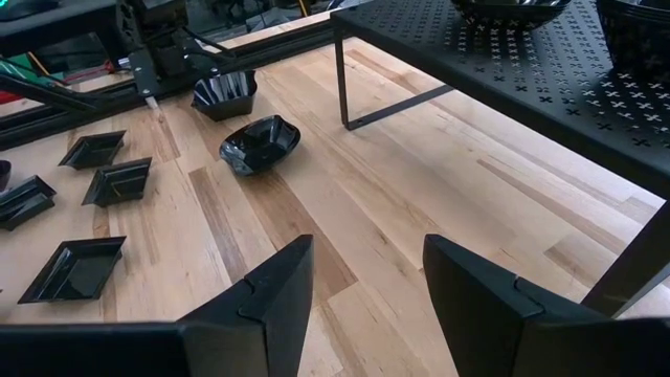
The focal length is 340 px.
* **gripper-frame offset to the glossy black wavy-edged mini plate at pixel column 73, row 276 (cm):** left 24.7, then down 12.0, then forward 15.2
